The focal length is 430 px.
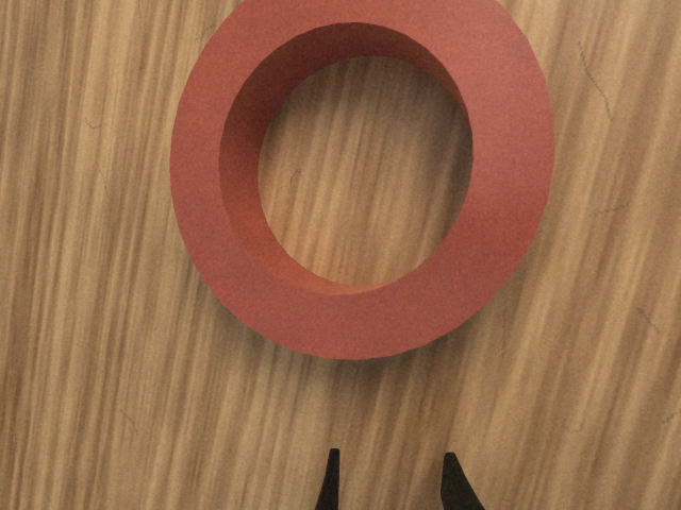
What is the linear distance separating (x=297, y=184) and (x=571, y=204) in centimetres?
8.7

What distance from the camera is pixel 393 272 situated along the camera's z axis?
14.3 centimetres

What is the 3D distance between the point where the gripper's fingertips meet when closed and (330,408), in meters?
0.03

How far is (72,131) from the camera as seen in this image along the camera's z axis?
0.19 m

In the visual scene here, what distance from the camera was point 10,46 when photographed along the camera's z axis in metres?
0.20

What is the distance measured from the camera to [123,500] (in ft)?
0.61

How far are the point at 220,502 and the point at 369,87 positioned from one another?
0.16m

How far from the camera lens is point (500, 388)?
0.439 feet

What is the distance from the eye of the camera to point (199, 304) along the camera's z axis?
169 millimetres

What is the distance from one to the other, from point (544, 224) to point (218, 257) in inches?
3.90

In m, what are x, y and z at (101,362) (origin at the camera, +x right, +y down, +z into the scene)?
(-0.103, 0.047, 0.187)

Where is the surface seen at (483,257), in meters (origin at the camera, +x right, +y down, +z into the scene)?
(0.036, 0.001, 0.111)

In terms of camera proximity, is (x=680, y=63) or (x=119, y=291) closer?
(x=680, y=63)

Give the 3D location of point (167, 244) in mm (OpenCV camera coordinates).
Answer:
(-69, -4, 173)

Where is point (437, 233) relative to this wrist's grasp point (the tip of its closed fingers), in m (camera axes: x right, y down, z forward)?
(0.015, -0.075, 0.001)

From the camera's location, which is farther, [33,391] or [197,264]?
[33,391]

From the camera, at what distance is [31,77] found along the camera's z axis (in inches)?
7.59

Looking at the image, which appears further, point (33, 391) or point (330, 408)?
point (33, 391)

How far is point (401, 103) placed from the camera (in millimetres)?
140

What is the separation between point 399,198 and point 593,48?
68 millimetres

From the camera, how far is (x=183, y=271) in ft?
0.56

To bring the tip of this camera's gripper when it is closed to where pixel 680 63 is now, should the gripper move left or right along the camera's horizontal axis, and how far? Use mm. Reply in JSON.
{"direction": "right", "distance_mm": 74}

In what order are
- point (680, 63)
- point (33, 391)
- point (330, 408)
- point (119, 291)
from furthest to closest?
point (33, 391) → point (119, 291) → point (330, 408) → point (680, 63)

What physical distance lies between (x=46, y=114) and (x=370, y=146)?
0.15 meters

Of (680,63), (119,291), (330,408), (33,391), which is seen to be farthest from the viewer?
(33,391)

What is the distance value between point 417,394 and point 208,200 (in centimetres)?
9.2

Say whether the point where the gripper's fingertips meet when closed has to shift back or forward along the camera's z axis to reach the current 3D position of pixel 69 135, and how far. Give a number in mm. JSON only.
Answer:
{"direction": "forward", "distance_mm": 51}
